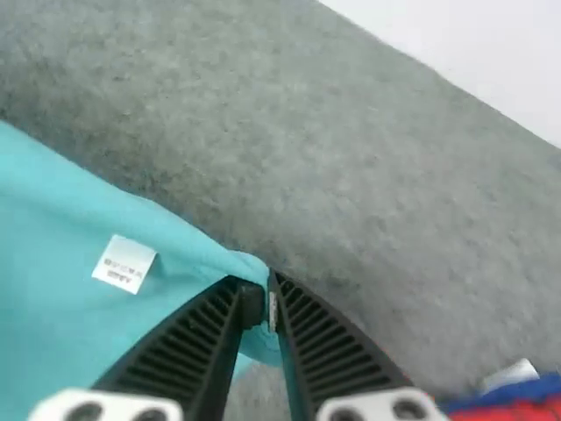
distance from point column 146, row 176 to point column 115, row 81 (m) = 0.082
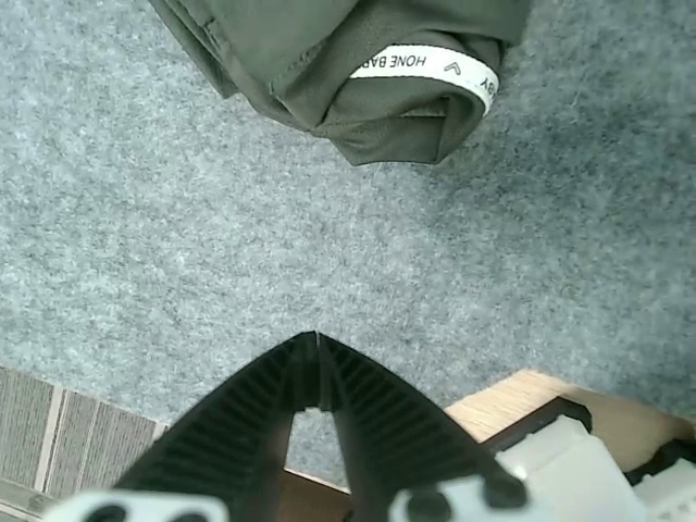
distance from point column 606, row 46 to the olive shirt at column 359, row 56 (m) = 0.087
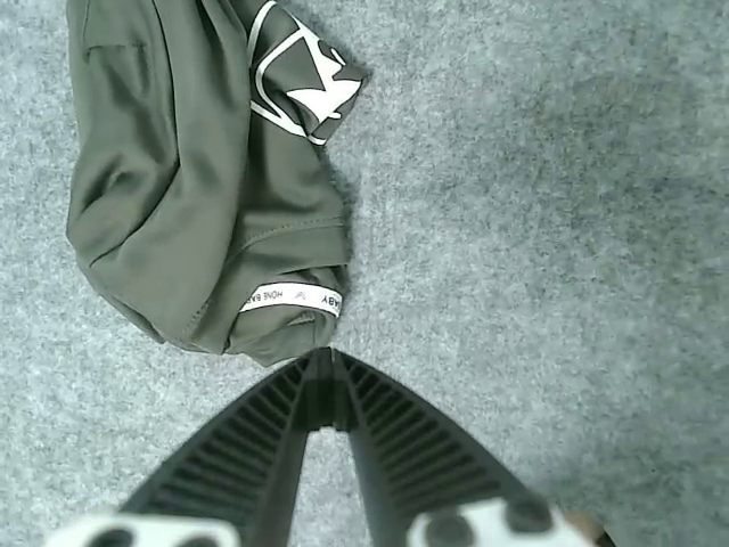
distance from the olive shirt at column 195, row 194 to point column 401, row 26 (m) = 0.119
